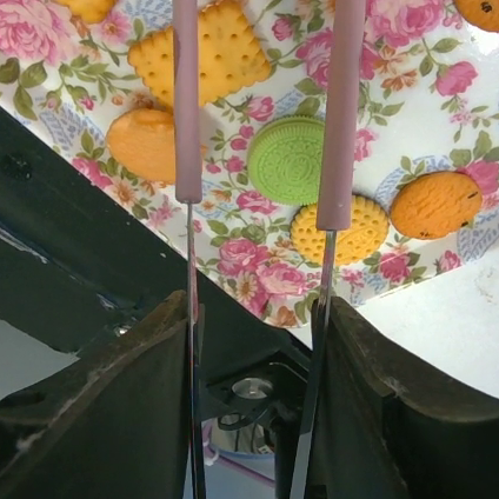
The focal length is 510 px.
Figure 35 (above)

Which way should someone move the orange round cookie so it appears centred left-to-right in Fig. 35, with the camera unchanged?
left
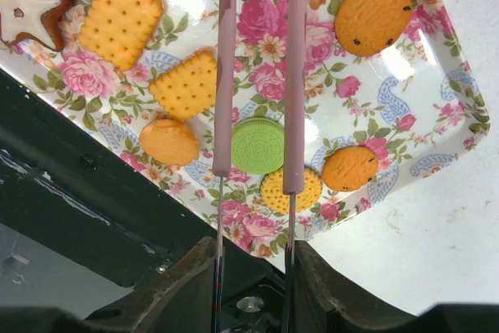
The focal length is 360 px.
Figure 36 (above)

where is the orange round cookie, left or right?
right
